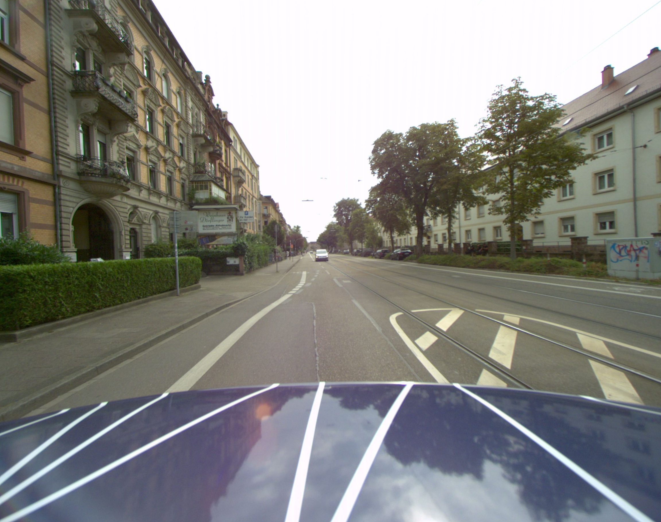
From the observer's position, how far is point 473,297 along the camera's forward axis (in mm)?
8394

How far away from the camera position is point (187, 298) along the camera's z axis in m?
9.32

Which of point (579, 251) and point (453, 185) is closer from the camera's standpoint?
point (579, 251)

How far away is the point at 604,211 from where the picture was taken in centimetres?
1951

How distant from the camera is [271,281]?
14.9 m

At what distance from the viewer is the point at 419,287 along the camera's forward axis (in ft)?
35.1

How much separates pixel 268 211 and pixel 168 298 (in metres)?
72.9

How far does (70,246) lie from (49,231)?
3.09 feet

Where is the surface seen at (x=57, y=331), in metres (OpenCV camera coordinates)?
(-5.41, 1.39, 5.05)

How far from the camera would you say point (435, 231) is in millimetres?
44989

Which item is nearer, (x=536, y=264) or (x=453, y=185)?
(x=536, y=264)

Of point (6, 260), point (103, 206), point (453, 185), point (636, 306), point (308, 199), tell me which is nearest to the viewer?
point (636, 306)

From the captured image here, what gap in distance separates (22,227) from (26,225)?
0.10 m

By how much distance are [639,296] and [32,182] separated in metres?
20.3

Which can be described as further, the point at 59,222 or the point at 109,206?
the point at 109,206

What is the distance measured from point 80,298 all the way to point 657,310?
12804mm

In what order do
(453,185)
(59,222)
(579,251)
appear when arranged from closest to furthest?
(59,222) → (579,251) → (453,185)

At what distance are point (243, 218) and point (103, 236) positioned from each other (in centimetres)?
750

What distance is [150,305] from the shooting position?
781cm

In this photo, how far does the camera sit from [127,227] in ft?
47.4

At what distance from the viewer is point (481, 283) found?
11205 mm

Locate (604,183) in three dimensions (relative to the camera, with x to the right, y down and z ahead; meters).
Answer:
(20.13, -5.70, 19.62)

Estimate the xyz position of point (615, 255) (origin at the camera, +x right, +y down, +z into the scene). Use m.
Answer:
(11.01, -0.22, 10.42)
